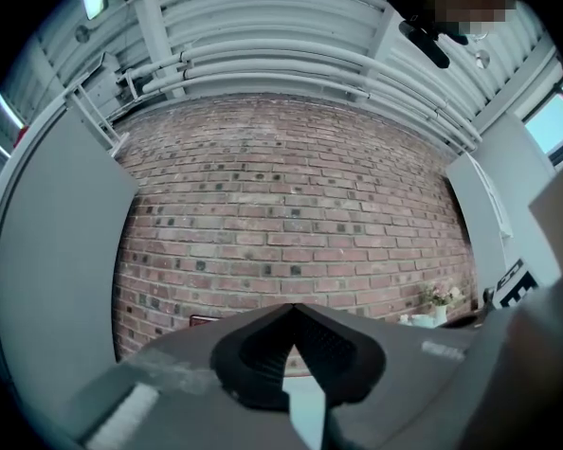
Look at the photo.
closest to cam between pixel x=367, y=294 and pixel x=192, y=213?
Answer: pixel x=367, y=294
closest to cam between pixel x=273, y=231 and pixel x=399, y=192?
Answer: pixel x=273, y=231
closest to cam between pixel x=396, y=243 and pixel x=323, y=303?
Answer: pixel x=323, y=303
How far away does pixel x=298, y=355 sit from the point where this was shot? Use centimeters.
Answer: 38.8
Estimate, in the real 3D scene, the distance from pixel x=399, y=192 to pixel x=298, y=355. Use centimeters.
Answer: 93.4
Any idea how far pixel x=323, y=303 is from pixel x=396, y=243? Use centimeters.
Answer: 44.9
